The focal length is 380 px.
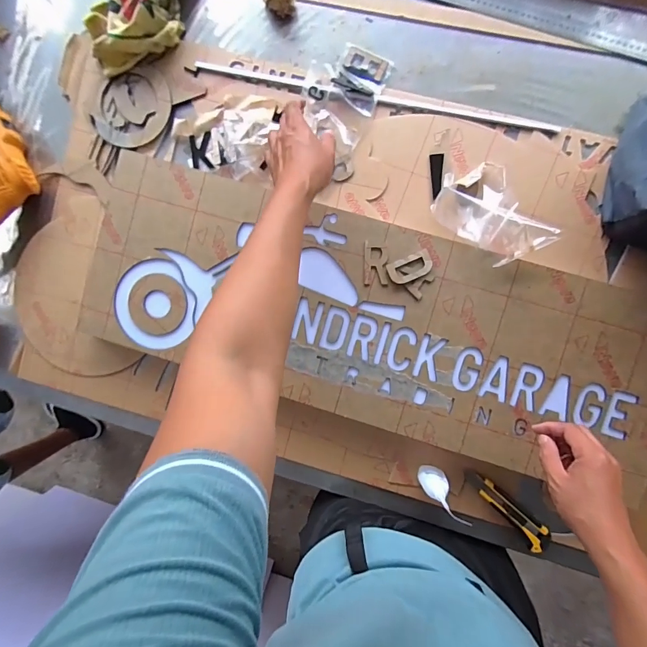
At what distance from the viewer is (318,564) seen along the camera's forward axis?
0.51 m

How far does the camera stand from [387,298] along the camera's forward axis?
1.896ft

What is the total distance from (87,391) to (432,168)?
704mm

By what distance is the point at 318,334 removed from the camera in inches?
23.16

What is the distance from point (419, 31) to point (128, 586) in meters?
0.77

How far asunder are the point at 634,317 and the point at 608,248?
4.44 inches

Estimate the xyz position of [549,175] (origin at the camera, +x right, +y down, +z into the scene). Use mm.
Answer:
(351, -230, 587)

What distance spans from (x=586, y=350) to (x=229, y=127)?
646 millimetres

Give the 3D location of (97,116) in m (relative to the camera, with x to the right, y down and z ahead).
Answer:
(-0.386, -0.354, 0.646)

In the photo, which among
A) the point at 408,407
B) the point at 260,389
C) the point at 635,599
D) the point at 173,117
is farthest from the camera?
the point at 173,117

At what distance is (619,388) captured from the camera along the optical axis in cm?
55.6

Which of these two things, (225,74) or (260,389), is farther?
(225,74)

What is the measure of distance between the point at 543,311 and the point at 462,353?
13.2cm

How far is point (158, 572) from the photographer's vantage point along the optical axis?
0.554ft

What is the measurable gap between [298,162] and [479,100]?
35.7 centimetres

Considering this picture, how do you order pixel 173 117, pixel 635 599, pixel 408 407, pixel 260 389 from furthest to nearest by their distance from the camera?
pixel 173 117 → pixel 408 407 → pixel 635 599 → pixel 260 389

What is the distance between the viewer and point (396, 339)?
58.1 centimetres

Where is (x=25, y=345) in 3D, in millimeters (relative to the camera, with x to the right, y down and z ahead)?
(-528, 39, 671)

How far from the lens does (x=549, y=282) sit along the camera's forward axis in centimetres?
55.5

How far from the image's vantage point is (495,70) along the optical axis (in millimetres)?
594

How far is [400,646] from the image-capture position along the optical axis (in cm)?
25.7

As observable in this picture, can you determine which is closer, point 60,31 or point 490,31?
point 490,31

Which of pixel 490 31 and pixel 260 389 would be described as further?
pixel 490 31
